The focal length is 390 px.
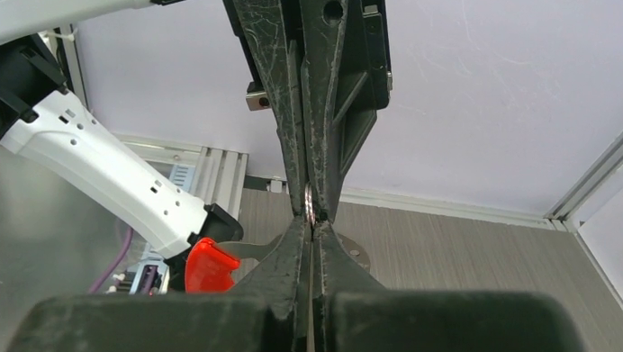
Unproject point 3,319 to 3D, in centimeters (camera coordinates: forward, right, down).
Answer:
(46.4, -36.7, 17.1)

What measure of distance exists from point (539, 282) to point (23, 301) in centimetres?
80.1

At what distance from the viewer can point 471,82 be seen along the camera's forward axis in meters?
0.670

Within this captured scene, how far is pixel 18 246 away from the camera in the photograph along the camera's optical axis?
21.10 inches

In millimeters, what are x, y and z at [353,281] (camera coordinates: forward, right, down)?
(86, 9, 23)

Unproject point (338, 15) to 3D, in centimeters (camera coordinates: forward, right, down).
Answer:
(15.0, 1.0, -6.2)

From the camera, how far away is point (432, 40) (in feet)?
2.029

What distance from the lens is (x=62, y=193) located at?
0.617m

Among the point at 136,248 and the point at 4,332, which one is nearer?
the point at 4,332

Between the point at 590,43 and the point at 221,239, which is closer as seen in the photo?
the point at 221,239

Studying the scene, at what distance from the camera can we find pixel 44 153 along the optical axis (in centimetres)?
35.7

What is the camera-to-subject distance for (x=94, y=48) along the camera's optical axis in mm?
618

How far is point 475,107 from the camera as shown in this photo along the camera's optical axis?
704 mm

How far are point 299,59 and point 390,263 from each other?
55.1 cm

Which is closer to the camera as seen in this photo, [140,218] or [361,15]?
[361,15]

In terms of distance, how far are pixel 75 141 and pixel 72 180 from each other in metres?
0.041

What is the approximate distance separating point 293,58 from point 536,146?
2.516 feet

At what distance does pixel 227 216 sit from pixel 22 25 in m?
0.270

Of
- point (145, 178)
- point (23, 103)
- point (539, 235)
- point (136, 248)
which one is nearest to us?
point (23, 103)

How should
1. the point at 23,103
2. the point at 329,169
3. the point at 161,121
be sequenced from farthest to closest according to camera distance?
the point at 161,121
the point at 23,103
the point at 329,169

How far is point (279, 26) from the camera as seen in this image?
15.1cm

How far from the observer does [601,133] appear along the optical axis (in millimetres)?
746

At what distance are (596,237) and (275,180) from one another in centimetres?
68.2
